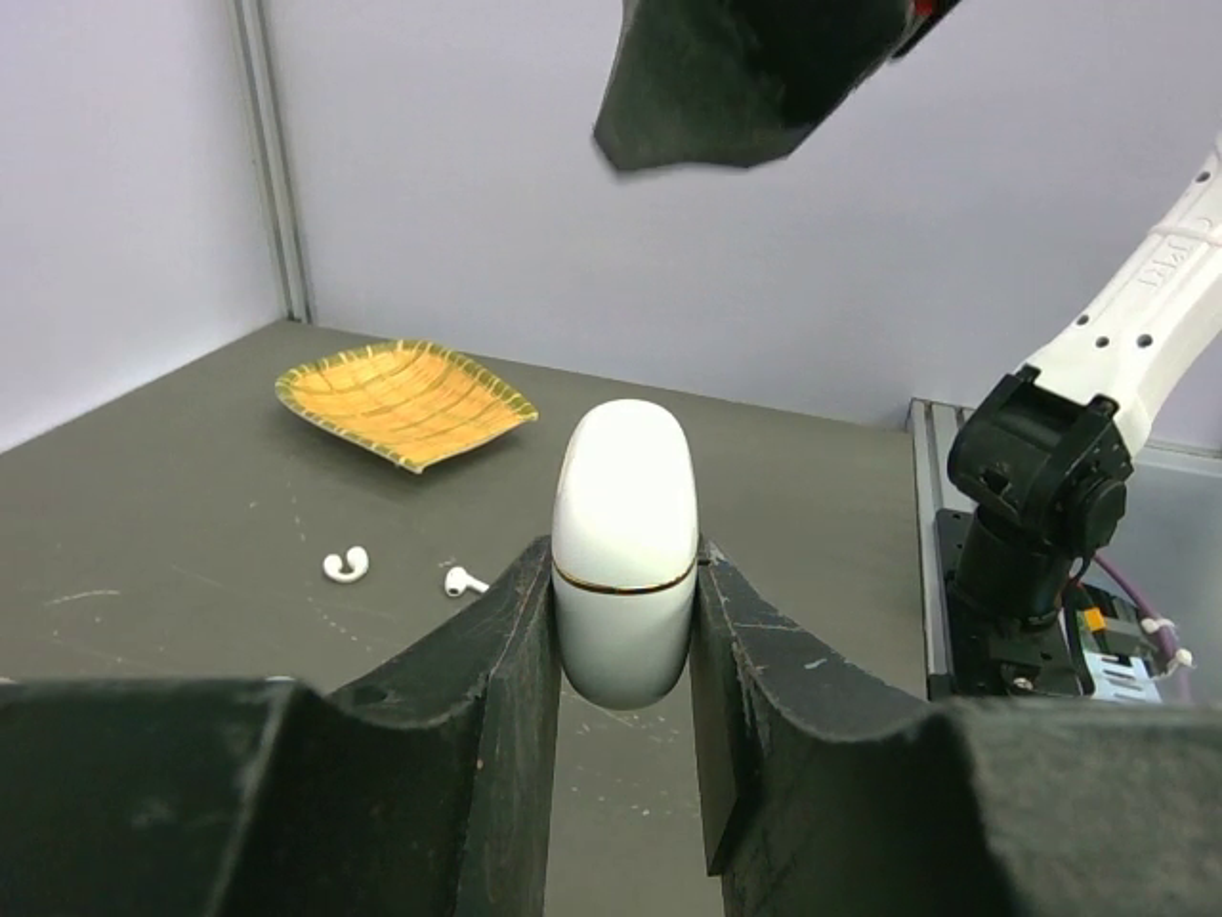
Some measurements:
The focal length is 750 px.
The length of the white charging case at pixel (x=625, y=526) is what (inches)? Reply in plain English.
Measured along its longest side, the white charging case at pixel (x=625, y=526) is about 2.0 in.
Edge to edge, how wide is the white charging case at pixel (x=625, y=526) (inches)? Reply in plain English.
Measured across, the white charging case at pixel (x=625, y=526) comes to 0.8 in.
